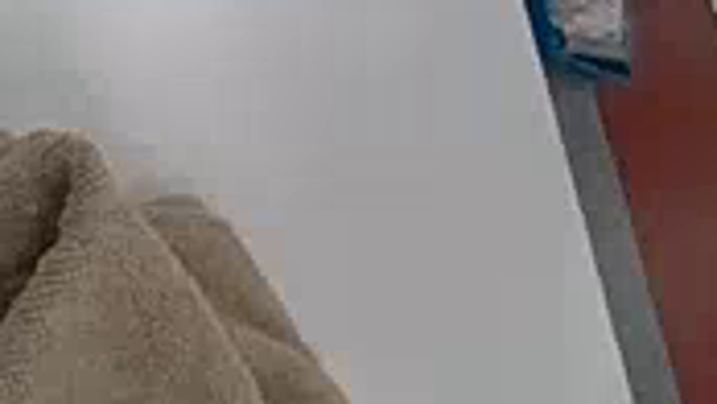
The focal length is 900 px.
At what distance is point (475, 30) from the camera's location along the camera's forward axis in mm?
483

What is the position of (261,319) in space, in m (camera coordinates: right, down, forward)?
(-0.035, 0.041, 0.322)

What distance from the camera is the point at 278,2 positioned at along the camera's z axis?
38.4cm

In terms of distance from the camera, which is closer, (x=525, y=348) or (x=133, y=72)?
(x=133, y=72)

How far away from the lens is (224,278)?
1.034 feet

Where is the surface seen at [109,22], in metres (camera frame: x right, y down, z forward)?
(-0.093, -0.067, 0.320)

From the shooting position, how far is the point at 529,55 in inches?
20.25

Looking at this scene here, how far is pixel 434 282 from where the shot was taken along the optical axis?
0.426 metres

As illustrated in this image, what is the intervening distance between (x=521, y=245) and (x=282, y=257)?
162mm

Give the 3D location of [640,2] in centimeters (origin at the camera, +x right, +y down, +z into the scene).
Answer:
(75.9, -54.9, 248.7)

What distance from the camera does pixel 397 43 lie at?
1.429ft

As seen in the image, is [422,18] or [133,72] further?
[422,18]

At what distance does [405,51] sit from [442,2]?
46 millimetres

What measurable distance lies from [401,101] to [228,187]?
11.7 cm

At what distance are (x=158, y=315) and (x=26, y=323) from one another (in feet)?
0.126

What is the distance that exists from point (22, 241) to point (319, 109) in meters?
0.177

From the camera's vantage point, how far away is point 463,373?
16.91 inches

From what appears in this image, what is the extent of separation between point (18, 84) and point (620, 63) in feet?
6.399

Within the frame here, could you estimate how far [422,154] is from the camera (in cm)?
43.5

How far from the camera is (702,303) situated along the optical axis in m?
2.407
